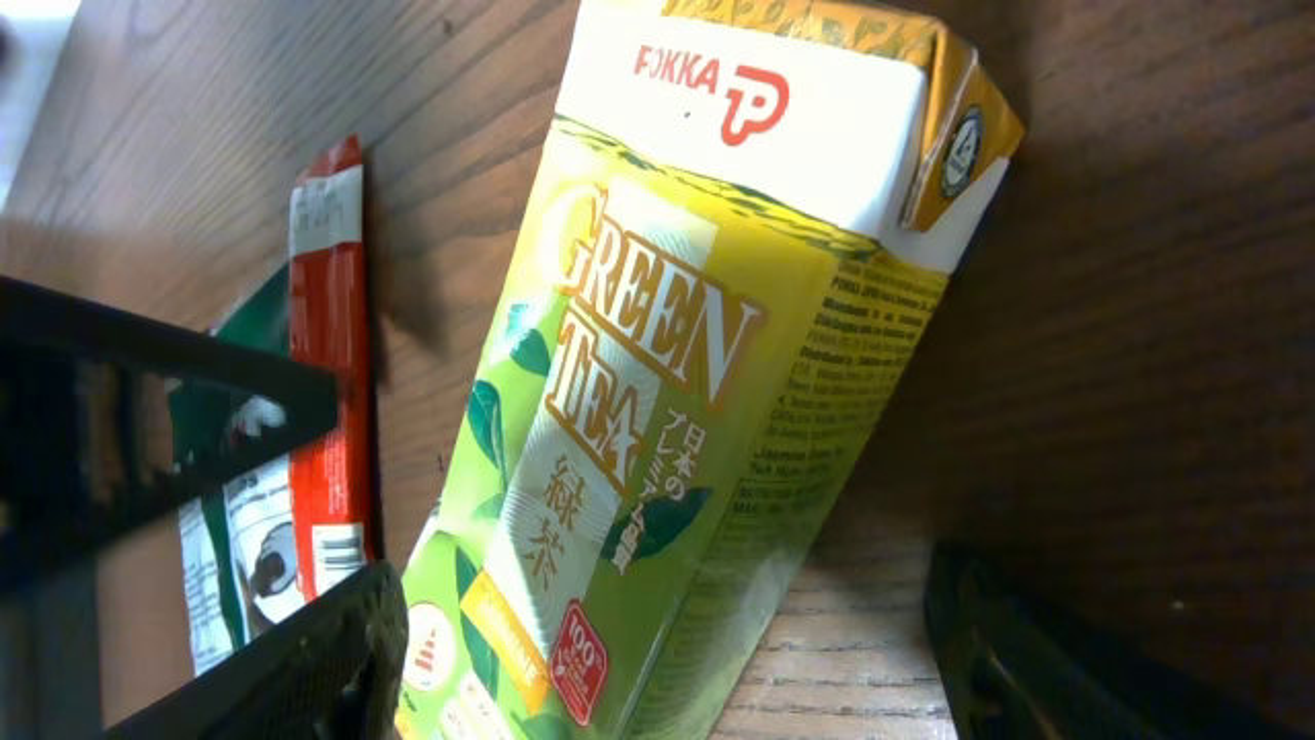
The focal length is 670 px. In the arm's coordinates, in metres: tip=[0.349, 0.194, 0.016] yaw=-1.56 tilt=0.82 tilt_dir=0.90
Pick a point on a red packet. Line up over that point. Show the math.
Red packet: at (325, 249)
Where the gripper would land: (649, 611)
Error right in the picture ≈ -0.144 m
Error up in the picture ≈ 0.076 m
Picture right, in the arm's axes = (cos(yaw), sin(yaw)) = (cos(-1.56), sin(-1.56)) = (0.011, -1.000)
Picture up, in the arm's axes = (-sin(yaw), cos(yaw)) = (1.000, 0.011)
Move = error right * picture right + error up * picture up = -0.144 * (0.011, -1.000) + 0.076 * (1.000, 0.011) = (0.074, 0.145) m
New position = tip + move = (0.349, 0.194) + (0.074, 0.145) = (0.423, 0.339) m
Length of the move = sqrt(0.074^2 + 0.145^2) = 0.163 m
Lined up before the move (within 0.02 m)? 0.163 >= 0.02, so no
